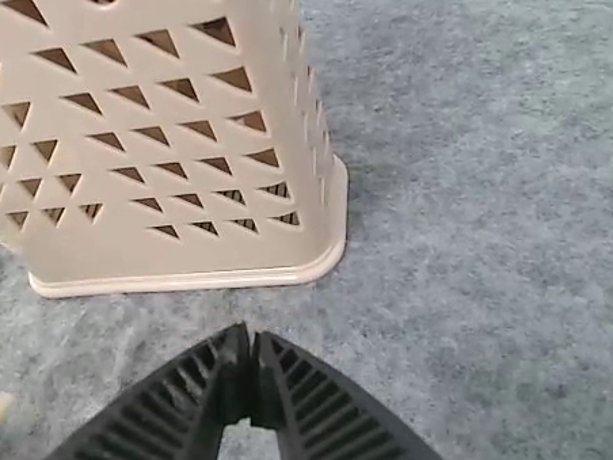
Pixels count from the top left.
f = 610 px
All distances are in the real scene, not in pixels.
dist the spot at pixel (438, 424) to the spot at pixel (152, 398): 11.7 centimetres
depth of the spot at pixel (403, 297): 22.4 centimetres
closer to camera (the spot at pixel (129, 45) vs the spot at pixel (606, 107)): the spot at pixel (129, 45)
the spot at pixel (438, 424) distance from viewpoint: 19.5 centimetres
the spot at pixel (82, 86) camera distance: 17.7 centimetres
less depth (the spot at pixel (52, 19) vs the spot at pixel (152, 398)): the spot at pixel (152, 398)
